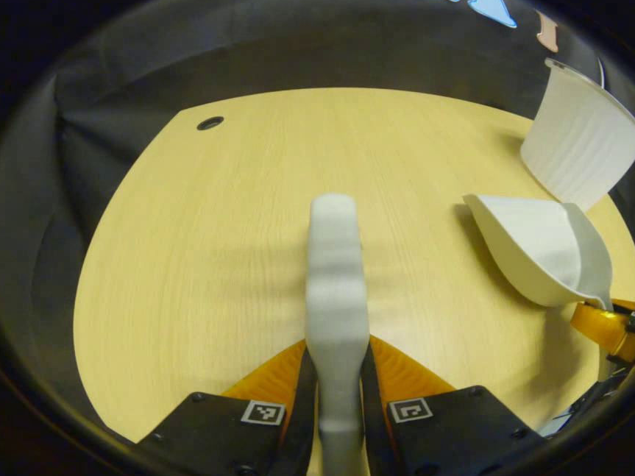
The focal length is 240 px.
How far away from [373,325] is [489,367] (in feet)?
0.405

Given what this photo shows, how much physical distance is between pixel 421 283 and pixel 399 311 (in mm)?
35

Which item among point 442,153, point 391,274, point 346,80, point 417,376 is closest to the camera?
point 417,376

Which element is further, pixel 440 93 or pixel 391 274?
pixel 440 93

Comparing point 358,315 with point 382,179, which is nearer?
point 358,315

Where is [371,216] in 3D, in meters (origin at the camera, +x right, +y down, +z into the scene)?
(0.053, -0.024, 0.222)

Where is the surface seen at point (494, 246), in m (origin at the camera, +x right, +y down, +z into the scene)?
(0.157, 0.009, 0.165)

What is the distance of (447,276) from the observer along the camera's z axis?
0.604 ft

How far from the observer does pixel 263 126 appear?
32.2cm

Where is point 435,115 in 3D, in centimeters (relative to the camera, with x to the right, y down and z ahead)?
(21.3, -26.0, 33.4)

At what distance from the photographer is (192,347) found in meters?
0.163

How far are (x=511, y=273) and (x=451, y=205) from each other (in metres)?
0.109

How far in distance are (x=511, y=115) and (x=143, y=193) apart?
0.828 m

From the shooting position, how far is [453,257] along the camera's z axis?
0.193m

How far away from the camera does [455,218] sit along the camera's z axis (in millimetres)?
216

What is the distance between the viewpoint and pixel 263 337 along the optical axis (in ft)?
0.552

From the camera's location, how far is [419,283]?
183 millimetres

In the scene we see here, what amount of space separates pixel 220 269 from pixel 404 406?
190mm

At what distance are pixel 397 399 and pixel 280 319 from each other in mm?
123

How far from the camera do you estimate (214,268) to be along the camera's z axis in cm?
20.3

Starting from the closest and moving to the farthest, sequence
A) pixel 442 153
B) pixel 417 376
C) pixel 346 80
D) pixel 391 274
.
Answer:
pixel 417 376, pixel 391 274, pixel 442 153, pixel 346 80

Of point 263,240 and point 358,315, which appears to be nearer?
point 358,315

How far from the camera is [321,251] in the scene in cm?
13.8
